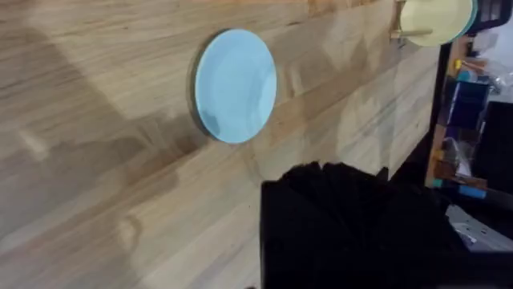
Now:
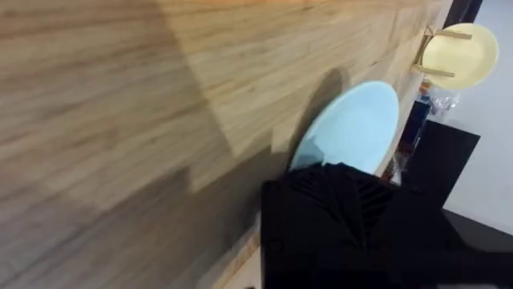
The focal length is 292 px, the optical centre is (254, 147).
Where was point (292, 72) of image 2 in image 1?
[167, 21]
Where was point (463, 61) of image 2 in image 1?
[439, 16]
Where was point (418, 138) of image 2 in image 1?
[483, 123]
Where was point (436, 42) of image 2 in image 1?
[409, 5]
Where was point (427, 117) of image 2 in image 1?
[489, 98]
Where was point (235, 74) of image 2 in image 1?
[105, 16]
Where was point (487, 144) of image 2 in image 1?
out of view
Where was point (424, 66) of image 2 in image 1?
[403, 30]
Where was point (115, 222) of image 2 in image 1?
[40, 85]
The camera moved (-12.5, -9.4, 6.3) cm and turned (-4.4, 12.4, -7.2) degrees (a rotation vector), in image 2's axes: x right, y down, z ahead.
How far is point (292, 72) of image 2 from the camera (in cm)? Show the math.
Match in image 1: (167, 21)
Lens distortion: small
With the camera's turn undone = (167, 21) rotated by (4.4, -12.4, 7.2) degrees = (108, -35)
Parallax in x = 108 - 292 = -184 px
Pixels from centre = 108 - 254 = -146 px
Depth = (focal length × move right - pixels from centre × move ahead) / parallax = (292 × (-12.5) - (-146) × 6.3) / (-184) = (-3650 - (-919.8)) / (-184) = -2730.2 / (-184) = 14.8 cm
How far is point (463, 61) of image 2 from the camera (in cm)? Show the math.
Match in image 1: (439, 16)
Lens distortion: small
With the camera's turn undone = (439, 16) rotated by (4.4, -12.4, 7.2) degrees = (379, 23)
Parallax in x = 379 - 463 = -84 px
Pixels from centre = 379 - 254 = 125 px
Depth = (focal length × move right - pixels from centre × move ahead) / parallax = (292 × (-12.5) - 125 × 6.3) / (-84) = (-3650 - 787.5) / (-84) = -4437.5 / (-84) = 52.8 cm
